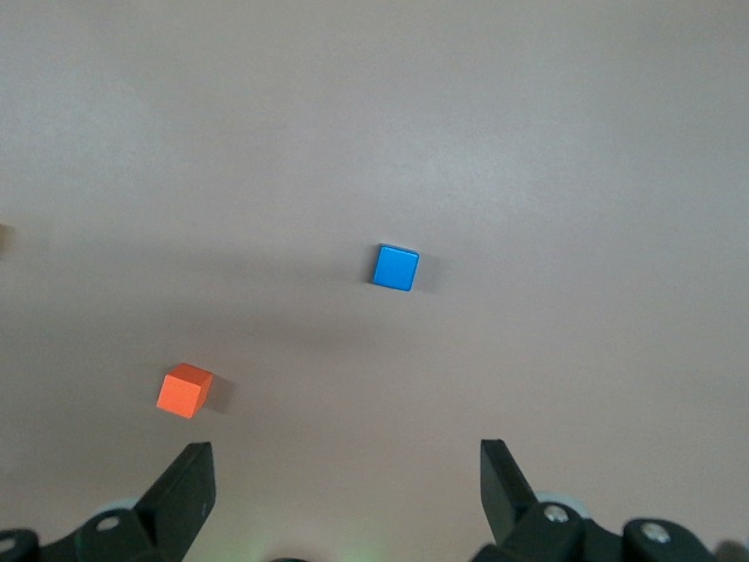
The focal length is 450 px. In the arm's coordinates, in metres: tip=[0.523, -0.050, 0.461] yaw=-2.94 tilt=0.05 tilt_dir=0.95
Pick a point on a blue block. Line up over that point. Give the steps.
Blue block: pixel (396, 262)
Where the gripper would land: (376, 280)
Offset right in the image ≈ 0.025 m
Offset up in the image ≈ 0.023 m
Image right, in the arm's axes = (cos(yaw), sin(yaw)) = (cos(-2.94), sin(-2.94)) = (-0.980, -0.200)
Image up, in the arm's axes = (-sin(yaw), cos(yaw)) = (0.200, -0.980)
Move = offset right × image right + offset up × image up = 0.025 × (-0.980, -0.200) + 0.023 × (0.200, -0.980) = (-0.020, -0.028) m
Goal = tip + move = (0.523, -0.050) + (-0.020, -0.028) = (0.503, -0.078) m
Distance to move = √((-0.020)² + (-0.028)²) = 0.034 m
Already lined up (within 0.02 m)? 0.034 ≥ 0.02, so no
